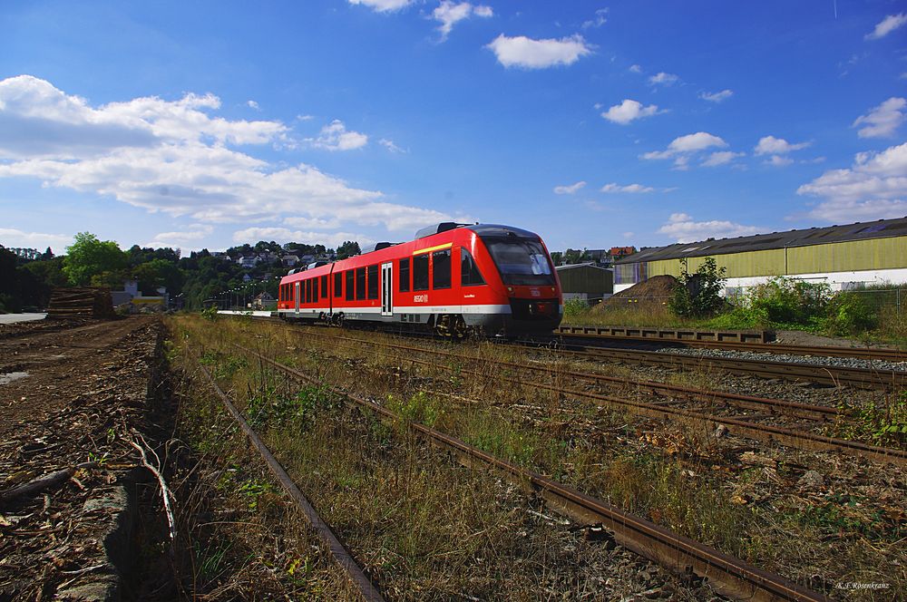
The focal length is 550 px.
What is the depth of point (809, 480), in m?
4.480
